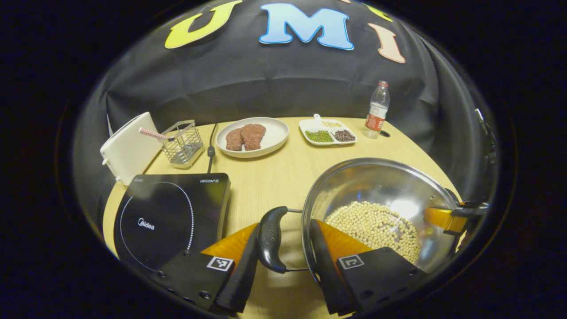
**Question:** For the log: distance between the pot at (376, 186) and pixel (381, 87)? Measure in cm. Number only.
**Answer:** 36.3

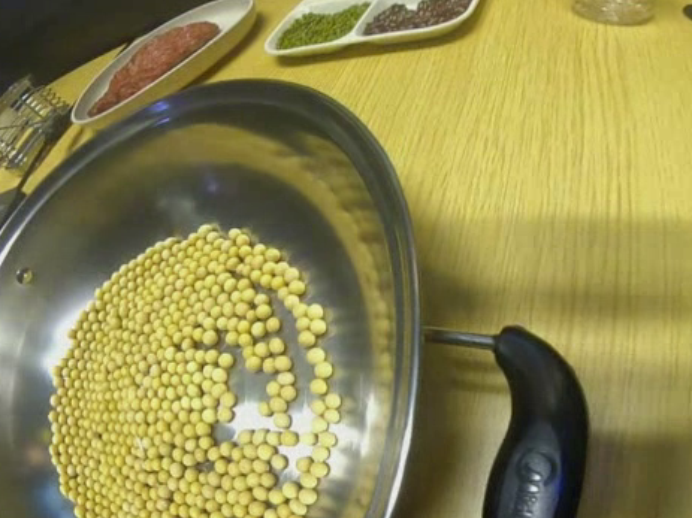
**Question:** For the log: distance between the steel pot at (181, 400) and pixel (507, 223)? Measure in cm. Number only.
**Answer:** 17.3

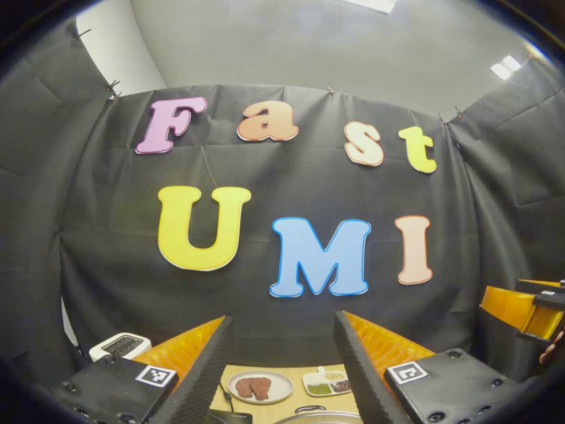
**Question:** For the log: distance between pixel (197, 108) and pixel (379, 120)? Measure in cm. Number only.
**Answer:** 90.2

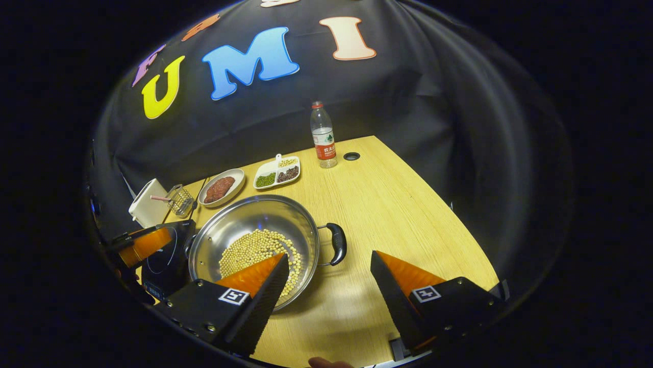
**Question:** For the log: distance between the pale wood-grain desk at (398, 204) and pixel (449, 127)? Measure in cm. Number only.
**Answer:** 51.3

